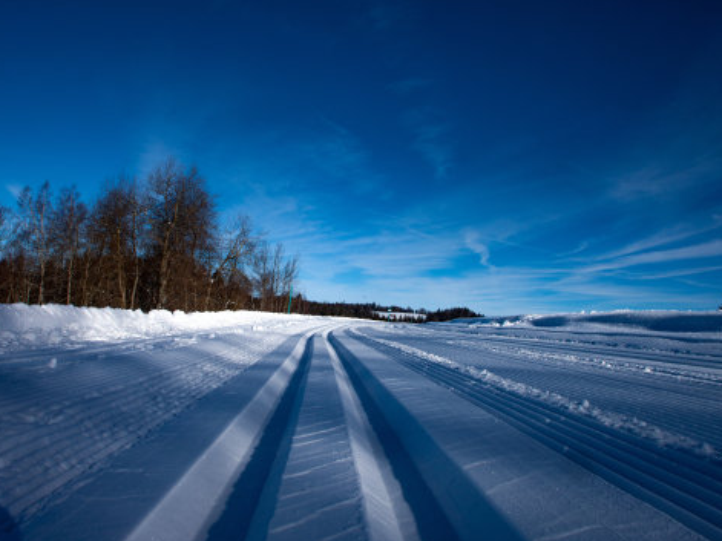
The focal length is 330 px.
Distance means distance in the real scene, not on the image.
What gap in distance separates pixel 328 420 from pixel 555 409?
2.16 metres

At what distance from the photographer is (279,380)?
13.8ft

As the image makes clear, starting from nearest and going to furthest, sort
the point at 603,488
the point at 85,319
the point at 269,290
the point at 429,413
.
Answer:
the point at 603,488
the point at 429,413
the point at 85,319
the point at 269,290

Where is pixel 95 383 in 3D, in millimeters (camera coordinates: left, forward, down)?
(2314, 2767, 988)

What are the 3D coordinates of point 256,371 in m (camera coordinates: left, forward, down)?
(1.44, 4.47, 1.37)

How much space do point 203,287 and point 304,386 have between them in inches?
803

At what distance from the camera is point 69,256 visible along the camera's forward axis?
56.1 feet

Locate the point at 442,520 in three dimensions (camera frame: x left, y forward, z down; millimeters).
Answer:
(-375, 1679, 1200)

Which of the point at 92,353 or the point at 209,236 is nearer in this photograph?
the point at 92,353

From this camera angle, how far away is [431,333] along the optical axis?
53.5 feet

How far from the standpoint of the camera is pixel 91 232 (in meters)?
17.0

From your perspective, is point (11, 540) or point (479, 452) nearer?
point (11, 540)

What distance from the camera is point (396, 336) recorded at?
45.3 feet

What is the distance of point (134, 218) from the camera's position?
55.2 ft

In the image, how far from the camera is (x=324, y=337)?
12227mm

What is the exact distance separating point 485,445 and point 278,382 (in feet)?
8.42

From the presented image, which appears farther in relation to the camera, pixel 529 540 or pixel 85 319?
pixel 85 319

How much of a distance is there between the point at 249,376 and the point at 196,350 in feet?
5.44

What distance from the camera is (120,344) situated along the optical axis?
4.90m

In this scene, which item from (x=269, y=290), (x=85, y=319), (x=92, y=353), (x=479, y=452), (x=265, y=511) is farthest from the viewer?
(x=269, y=290)

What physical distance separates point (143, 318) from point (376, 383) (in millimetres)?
7113

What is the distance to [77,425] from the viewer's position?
199cm

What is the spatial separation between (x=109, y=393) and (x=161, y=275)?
1654 centimetres
